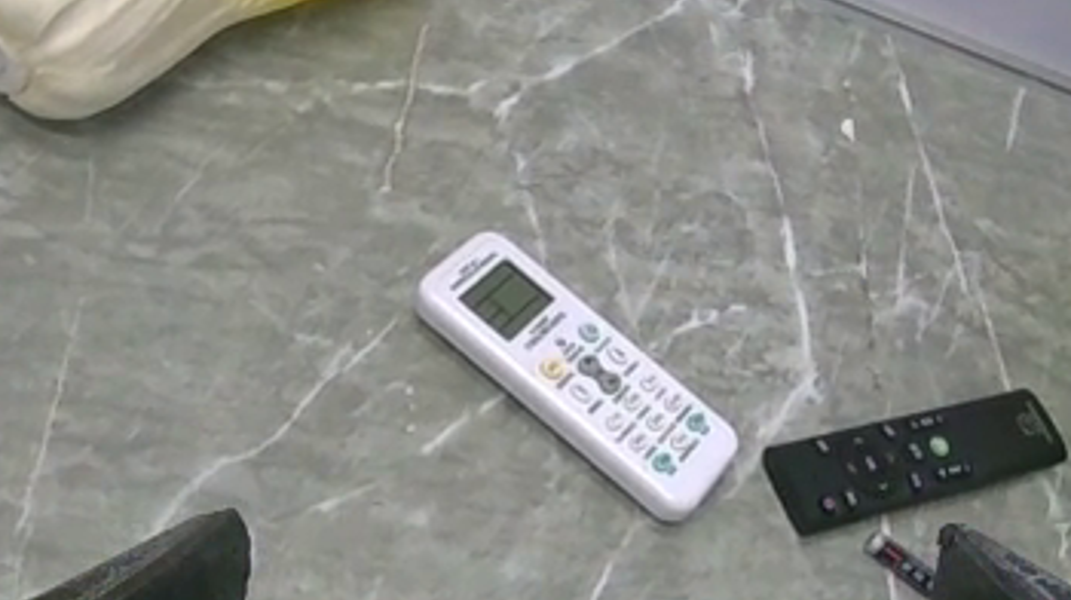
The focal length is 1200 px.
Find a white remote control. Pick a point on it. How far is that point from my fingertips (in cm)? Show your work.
Where the fingertips would meet: pixel (587, 551), depth: about 14.9 cm
White remote control: pixel (589, 384), depth: about 44.7 cm
Ahead = object depth - fingertip depth = 44.7 - 14.9 = 29.8 cm
Right of the fingertips: about -1.1 cm
Down from the fingertips: about -2.7 cm
Total distance = sqrt(ahead^2 + right^2 + down^2) = sqrt(29.8^2 + (-1.1)^2 + (-2.7)^2) = 29.9 cm
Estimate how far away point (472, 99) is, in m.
0.531
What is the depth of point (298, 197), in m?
0.467
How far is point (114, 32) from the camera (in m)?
0.411
